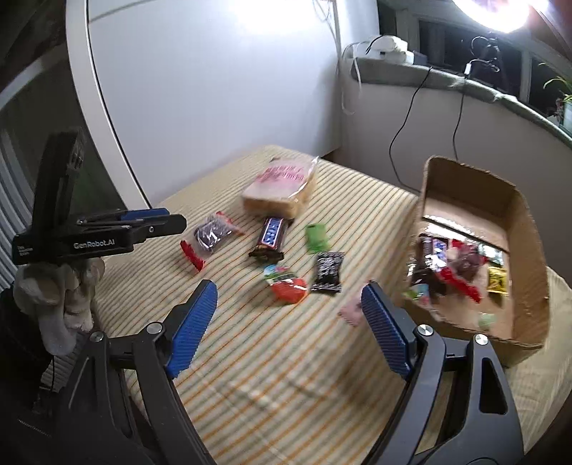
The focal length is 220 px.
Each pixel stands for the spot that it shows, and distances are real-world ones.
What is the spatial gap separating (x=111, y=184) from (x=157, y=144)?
114mm

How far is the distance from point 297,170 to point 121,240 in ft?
0.779

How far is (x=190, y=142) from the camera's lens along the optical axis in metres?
0.378

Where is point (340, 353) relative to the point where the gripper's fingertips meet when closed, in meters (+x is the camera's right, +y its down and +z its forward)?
(0.044, 0.072, 0.032)

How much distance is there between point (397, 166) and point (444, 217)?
380mm

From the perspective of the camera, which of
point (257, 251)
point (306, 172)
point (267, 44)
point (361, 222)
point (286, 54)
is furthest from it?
point (286, 54)

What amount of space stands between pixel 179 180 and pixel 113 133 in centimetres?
17.0

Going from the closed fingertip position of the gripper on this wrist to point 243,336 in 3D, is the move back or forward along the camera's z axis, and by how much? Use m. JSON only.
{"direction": "forward", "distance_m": 0.051}

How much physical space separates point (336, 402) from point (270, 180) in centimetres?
27.5

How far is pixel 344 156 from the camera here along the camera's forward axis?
724mm

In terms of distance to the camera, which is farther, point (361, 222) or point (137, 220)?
point (361, 222)

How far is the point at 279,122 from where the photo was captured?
19.96 inches

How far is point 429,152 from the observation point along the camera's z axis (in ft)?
1.576

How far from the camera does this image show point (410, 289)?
0.536 ft

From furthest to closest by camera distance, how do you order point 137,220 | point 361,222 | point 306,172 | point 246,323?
1. point 306,172
2. point 361,222
3. point 246,323
4. point 137,220

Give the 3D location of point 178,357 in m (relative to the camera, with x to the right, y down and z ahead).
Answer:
(-0.039, 0.047, 0.062)

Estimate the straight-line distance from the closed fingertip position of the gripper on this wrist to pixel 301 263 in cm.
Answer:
11.0

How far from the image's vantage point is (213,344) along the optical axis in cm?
17.4

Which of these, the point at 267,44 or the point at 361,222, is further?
the point at 267,44

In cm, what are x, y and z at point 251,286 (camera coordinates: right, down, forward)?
(-3.7, 6.3, 22.1)

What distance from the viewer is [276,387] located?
0.471 ft

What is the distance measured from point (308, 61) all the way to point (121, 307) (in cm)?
65.2

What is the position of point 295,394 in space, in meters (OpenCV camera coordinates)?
(0.006, 0.134, 0.138)

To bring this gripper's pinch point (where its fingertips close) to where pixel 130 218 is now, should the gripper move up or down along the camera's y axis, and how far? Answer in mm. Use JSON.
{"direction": "up", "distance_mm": 45}

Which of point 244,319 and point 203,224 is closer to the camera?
point 244,319

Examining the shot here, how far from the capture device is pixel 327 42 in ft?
1.510

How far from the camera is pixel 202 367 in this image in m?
0.157
